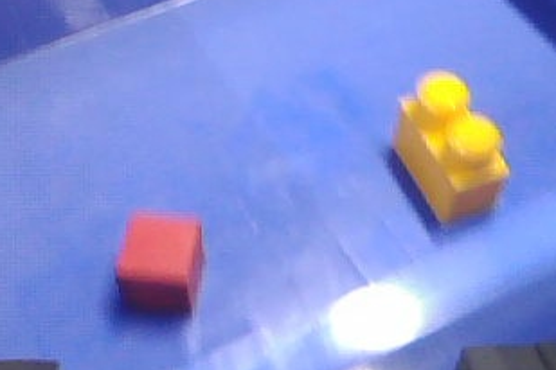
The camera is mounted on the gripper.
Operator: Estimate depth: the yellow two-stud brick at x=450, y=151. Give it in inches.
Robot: ~17 inches
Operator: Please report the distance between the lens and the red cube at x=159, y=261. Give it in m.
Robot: ~0.41 metres
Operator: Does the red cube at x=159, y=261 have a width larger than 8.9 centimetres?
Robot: No
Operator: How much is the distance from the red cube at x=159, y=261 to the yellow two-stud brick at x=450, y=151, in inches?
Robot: ~6 inches
